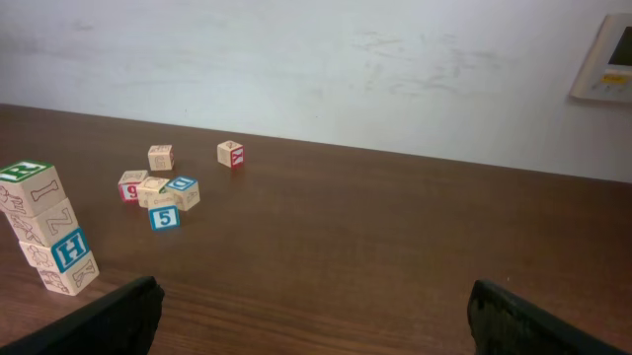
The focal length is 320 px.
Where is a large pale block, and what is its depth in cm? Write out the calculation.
Pixel: (32, 190)
Edges: (33, 161), (33, 216)
Apparent span = 216 - 161 = 55 px
Real span ≈ 4.2 cm
Depth = focal length · real span / apparent span = 320 · 4.2 / 55 = 24.4 cm
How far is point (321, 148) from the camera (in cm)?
61.6
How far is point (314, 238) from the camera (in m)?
0.383
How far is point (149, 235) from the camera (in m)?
0.363
